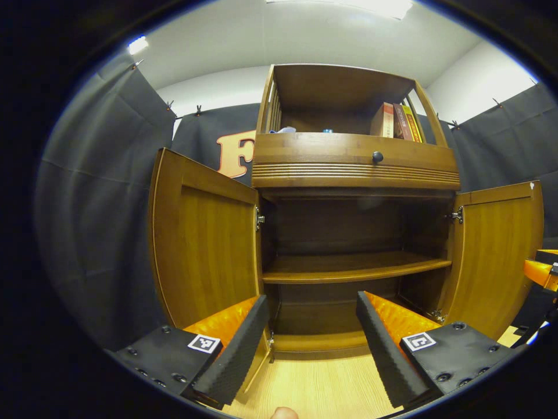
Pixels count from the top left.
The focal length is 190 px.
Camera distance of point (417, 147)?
Maybe 37.6 cm.
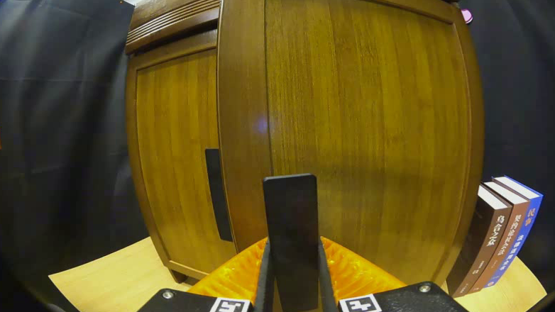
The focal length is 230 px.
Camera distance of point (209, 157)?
Maybe 31.3 cm.
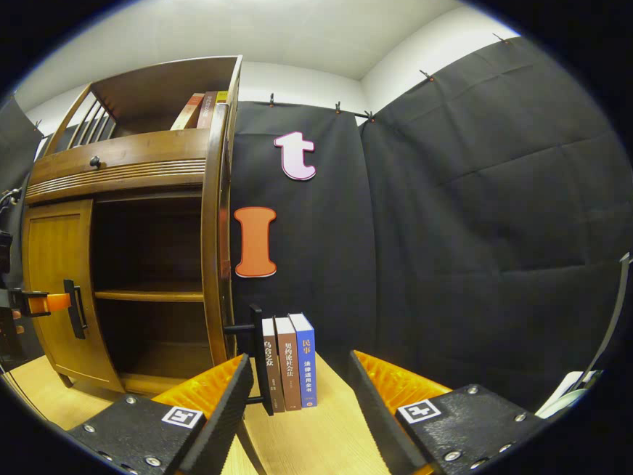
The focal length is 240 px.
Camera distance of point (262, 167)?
Maybe 102.9 cm.
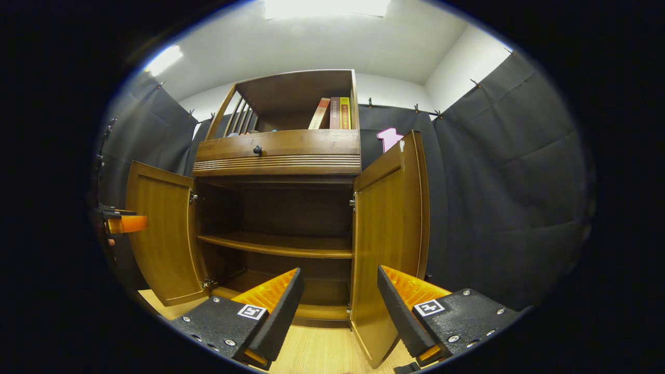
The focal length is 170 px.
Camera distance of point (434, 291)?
Maybe 7.6 cm.
